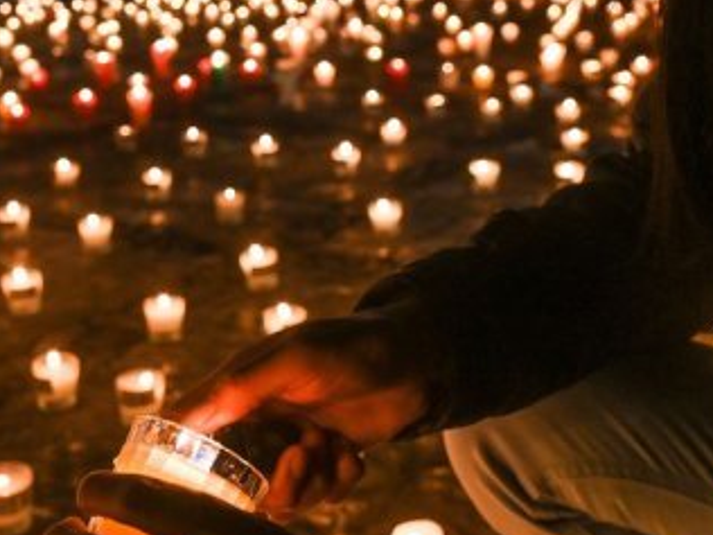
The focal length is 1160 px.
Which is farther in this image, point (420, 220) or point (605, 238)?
point (420, 220)

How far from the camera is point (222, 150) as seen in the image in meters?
5.86

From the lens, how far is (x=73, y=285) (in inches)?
158

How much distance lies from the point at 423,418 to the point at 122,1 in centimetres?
1154

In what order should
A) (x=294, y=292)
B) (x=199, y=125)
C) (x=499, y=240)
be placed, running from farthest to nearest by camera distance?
(x=199, y=125) > (x=294, y=292) > (x=499, y=240)

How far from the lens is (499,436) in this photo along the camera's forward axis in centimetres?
209

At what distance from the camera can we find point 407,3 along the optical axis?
1209cm

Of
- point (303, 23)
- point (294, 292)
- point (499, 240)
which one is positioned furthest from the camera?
point (303, 23)

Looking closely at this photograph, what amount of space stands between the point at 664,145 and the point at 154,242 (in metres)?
2.95

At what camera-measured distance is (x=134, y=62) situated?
8.57m

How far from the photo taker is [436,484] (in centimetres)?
279

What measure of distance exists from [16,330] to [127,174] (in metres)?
1.87

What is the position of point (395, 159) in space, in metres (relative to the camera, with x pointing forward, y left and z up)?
(5.75, -0.20, 0.54)

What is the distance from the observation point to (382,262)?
4249 mm

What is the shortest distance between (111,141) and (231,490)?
197 inches

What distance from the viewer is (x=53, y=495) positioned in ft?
8.95

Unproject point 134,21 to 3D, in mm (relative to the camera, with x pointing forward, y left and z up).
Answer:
(10804, 2112, 2333)

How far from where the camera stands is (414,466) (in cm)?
287

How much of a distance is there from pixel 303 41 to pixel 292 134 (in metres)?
2.63

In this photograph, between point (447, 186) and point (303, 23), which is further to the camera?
point (303, 23)

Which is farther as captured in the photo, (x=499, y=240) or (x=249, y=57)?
(x=249, y=57)

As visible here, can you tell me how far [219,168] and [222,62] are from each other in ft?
8.56

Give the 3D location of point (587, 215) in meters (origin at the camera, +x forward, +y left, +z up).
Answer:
(1.89, -0.37, 0.09)
